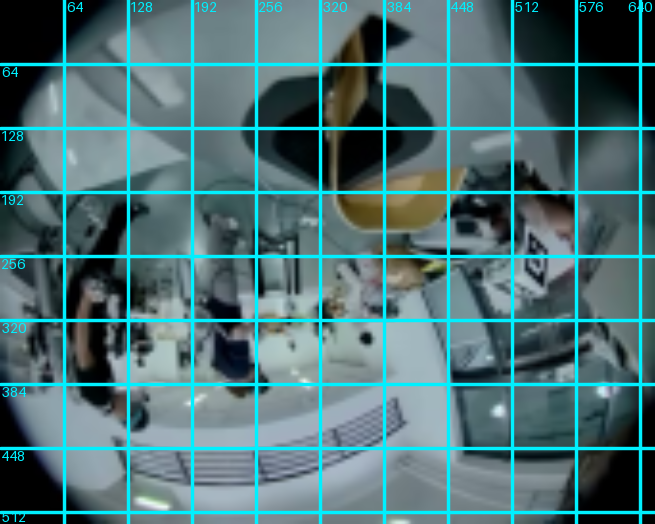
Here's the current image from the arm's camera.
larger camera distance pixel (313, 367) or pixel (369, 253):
Pixel (313, 367).
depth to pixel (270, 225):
140 cm.
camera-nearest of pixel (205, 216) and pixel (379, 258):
Pixel (205, 216).
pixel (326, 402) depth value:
235 cm.
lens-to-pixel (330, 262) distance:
249 cm.
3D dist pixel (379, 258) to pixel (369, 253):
17 cm.
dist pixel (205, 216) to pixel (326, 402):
339 cm.
